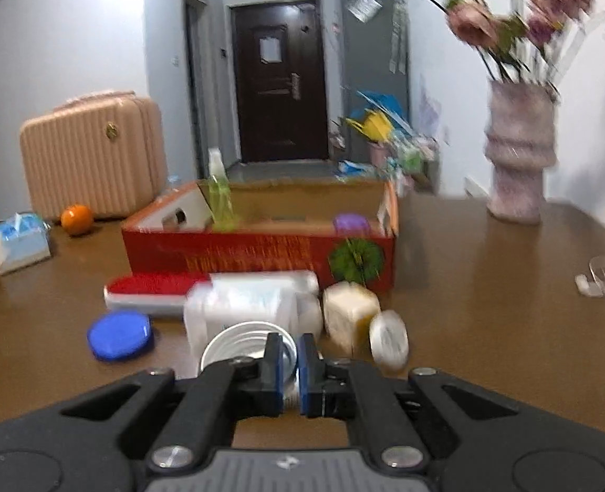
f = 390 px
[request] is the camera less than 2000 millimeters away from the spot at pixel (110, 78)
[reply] No.
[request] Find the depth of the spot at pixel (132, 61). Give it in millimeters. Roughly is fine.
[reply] 2558 millimeters.
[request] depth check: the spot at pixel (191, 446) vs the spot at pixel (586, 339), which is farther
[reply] The spot at pixel (586, 339).
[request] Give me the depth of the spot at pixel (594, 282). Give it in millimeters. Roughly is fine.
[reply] 392 millimeters.
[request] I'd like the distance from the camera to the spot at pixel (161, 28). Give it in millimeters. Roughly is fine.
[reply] 2766 millimeters.
